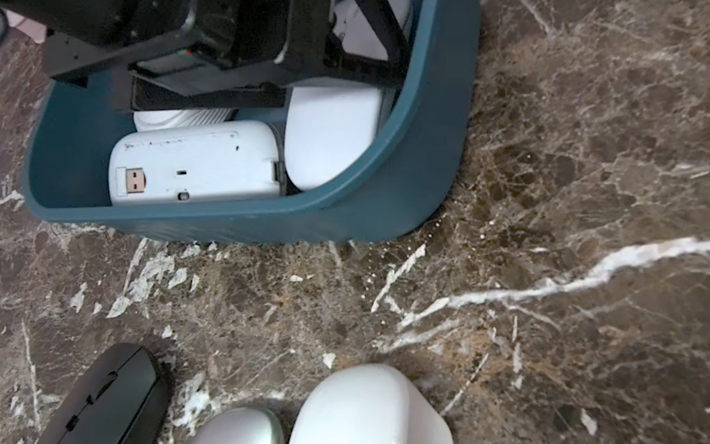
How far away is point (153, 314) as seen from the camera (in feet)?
1.025

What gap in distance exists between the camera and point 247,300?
0.270 m

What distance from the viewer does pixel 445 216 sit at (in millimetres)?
215

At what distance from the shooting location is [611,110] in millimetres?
185

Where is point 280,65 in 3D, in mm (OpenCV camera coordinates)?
(-22, -47, 171)

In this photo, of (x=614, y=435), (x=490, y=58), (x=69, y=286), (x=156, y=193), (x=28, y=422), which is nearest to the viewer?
(x=614, y=435)

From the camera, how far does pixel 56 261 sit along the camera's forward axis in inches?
15.58

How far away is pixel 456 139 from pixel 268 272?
125mm

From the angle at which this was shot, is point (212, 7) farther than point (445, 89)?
No

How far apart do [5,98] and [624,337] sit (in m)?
0.601

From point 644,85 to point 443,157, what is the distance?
89 mm

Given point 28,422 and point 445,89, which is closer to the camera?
point 445,89

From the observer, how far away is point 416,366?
0.198 metres

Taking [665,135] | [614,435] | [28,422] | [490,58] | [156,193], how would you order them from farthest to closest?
[28,422]
[156,193]
[490,58]
[665,135]
[614,435]

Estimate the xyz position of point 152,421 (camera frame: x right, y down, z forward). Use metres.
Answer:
(-0.102, 0.099, 0.267)

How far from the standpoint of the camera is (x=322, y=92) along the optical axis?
23.1 cm

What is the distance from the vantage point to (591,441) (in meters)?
0.146

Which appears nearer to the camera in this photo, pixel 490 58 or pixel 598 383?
pixel 598 383

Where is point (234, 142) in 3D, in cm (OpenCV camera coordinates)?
(-5.8, -3.6, 26.8)

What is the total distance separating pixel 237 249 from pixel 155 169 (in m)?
0.055

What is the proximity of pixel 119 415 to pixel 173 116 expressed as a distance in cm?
15.5

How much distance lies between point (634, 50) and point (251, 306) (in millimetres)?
220

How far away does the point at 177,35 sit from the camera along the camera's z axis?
6.62 inches
